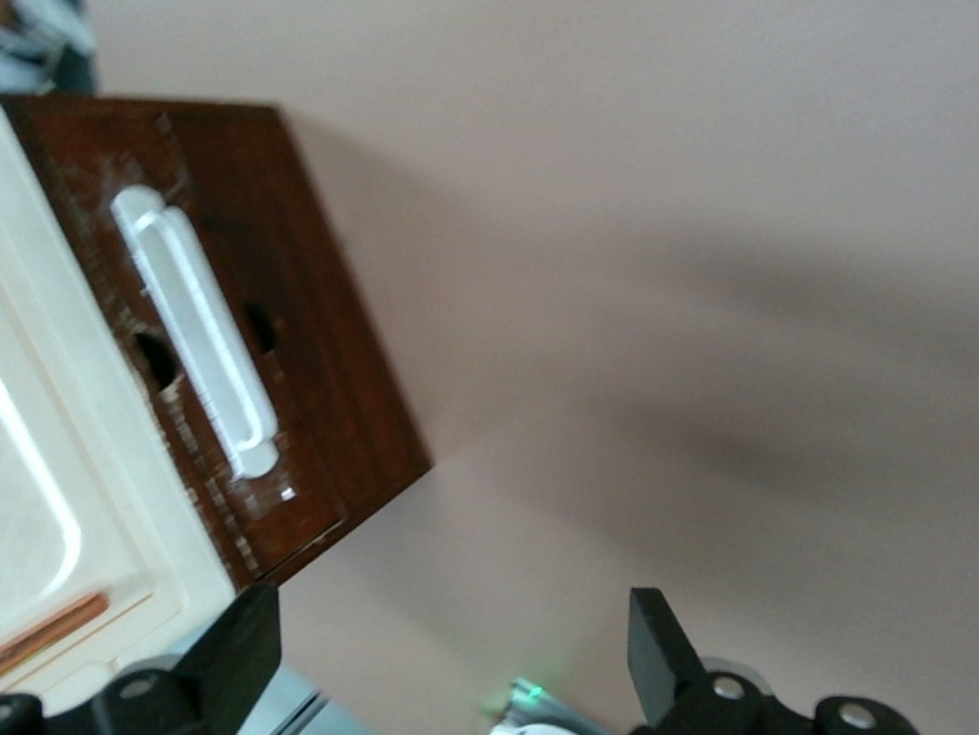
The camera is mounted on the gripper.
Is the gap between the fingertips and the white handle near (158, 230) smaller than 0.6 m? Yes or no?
yes
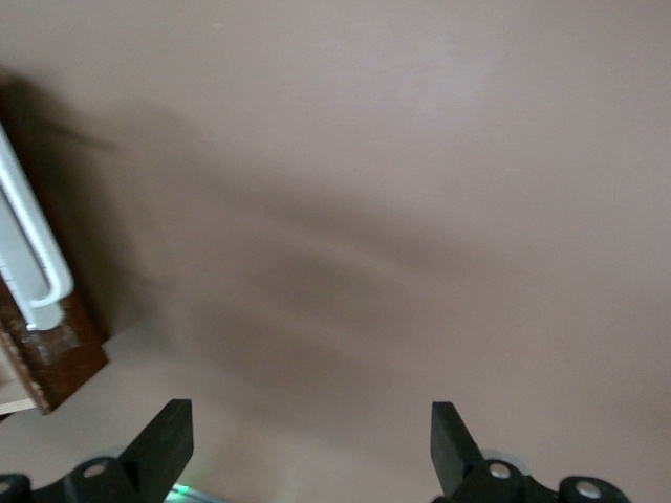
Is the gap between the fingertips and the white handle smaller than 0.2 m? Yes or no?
no
